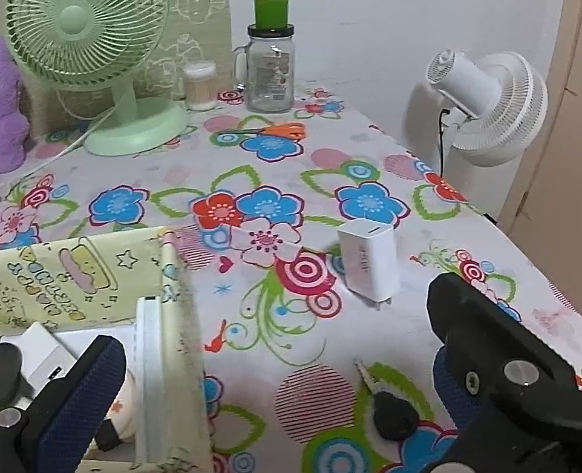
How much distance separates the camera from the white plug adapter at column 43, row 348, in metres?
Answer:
Estimated at 0.212 metres.
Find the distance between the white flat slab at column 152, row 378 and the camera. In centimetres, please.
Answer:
I'd estimate 19.6 centimetres.
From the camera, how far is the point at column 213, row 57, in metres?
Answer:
Its depth is about 0.613 metres.
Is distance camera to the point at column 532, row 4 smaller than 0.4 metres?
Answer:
No
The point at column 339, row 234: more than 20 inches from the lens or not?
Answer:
No
